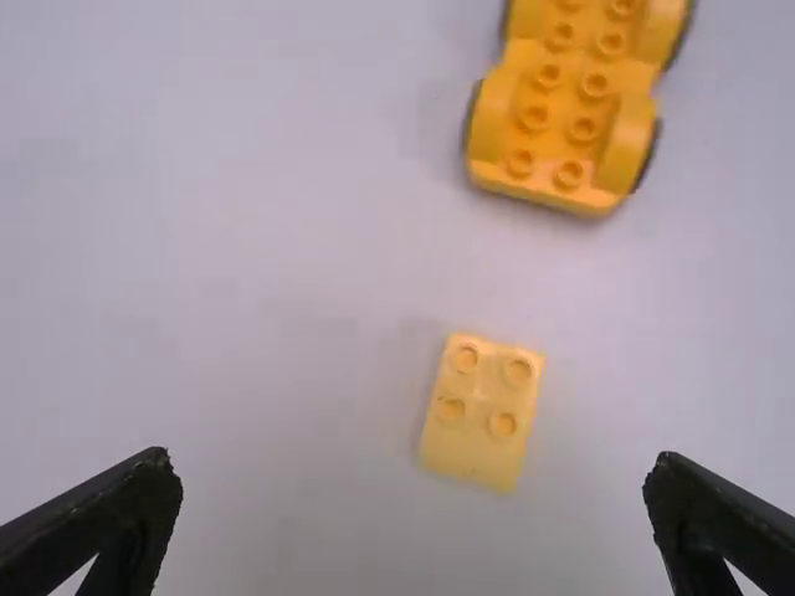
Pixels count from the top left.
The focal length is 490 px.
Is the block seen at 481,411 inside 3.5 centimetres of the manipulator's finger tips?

Nope.

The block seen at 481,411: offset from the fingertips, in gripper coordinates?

2.2 centimetres right, 2.4 centimetres down, 5.0 centimetres forward.

